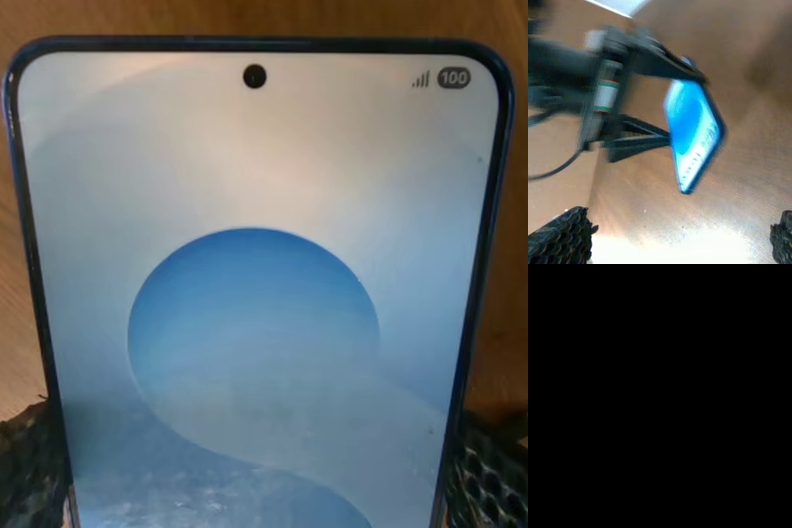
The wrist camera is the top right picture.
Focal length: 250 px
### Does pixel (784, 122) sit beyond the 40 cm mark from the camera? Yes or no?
no

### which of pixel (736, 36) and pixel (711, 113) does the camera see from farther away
pixel (736, 36)

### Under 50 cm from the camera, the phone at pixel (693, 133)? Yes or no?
yes

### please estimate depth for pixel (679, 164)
roughly 23.2 cm

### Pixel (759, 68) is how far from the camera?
roughly 30.2 cm

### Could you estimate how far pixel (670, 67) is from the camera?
roughly 20.9 cm

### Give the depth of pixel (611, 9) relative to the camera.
roughly 92.0 cm

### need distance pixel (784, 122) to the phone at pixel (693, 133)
roughly 10.8 cm

